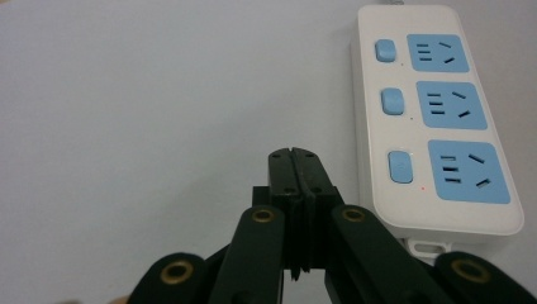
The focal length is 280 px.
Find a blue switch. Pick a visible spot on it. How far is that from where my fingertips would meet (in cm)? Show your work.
Where the fingertips would meet: pixel (292, 170), depth ≈ 11.4 cm
Blue switch: pixel (399, 162), depth ≈ 14.8 cm
Forward = object depth - fingertip depth = 14.8 - 11.4 = 3.4 cm
Right of the fingertips ≈ 6.1 cm
Down from the fingertips ≈ -0.2 cm
Total distance = √(forward² + right² + down²) = √(3.4² + 6.1² + (-0.2)²) = 7.0 cm
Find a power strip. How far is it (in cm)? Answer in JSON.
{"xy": [438, 191], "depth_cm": 13.9}
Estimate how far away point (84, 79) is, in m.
0.23
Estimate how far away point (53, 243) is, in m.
0.17
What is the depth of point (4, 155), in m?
0.20
